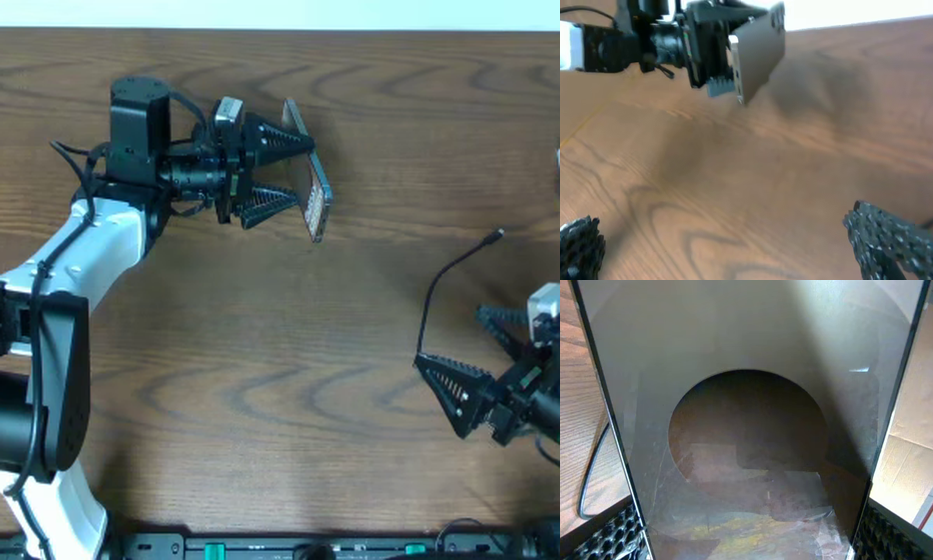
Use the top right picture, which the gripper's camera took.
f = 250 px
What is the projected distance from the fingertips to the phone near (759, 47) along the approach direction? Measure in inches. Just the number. 8.6
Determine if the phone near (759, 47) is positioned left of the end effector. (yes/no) No
